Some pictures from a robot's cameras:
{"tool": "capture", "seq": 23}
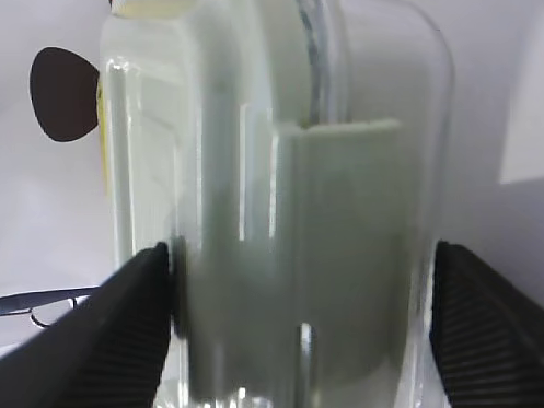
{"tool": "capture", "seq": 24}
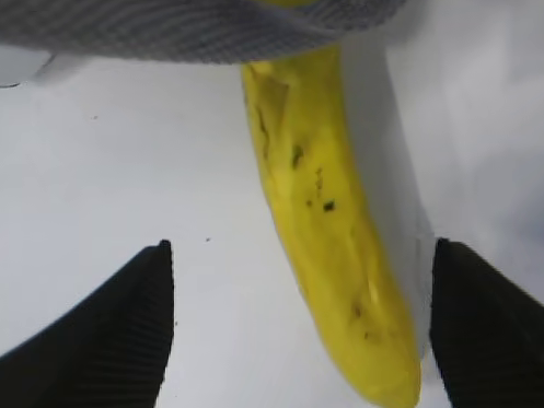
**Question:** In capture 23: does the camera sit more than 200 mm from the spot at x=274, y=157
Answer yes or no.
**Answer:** no

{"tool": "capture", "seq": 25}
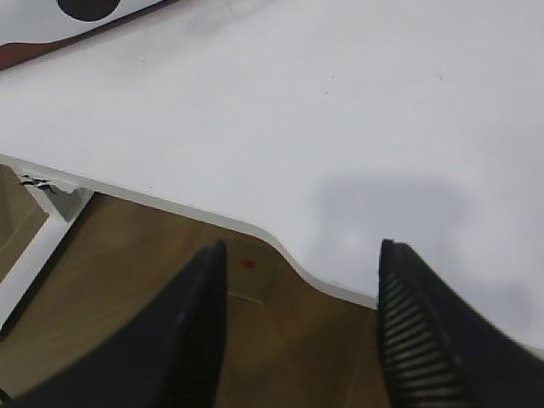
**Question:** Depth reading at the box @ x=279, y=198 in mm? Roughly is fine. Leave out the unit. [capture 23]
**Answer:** 83

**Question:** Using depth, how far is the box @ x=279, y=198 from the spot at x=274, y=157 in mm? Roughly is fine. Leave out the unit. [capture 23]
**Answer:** 6

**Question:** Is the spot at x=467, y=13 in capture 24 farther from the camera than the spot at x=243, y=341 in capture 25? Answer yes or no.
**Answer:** no

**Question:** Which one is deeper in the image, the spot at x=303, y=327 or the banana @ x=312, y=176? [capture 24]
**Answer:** spot at x=303, y=327

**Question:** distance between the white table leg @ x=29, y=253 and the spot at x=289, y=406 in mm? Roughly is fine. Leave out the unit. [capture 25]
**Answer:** 695

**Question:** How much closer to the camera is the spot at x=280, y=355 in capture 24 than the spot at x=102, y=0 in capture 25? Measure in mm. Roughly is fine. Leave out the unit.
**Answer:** 217

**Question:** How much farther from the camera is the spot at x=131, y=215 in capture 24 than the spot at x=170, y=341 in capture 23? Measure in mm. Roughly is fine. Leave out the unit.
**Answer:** 105

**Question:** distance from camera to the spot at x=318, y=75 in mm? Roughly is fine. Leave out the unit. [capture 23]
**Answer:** 82

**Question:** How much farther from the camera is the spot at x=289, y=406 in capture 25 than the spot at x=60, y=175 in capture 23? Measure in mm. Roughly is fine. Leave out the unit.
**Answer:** 790

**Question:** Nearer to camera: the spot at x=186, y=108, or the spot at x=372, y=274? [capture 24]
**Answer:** spot at x=372, y=274

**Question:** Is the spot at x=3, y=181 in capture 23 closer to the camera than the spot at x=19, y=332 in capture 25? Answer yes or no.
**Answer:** yes

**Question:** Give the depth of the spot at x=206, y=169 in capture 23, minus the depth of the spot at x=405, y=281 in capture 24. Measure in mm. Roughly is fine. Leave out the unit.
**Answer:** -124

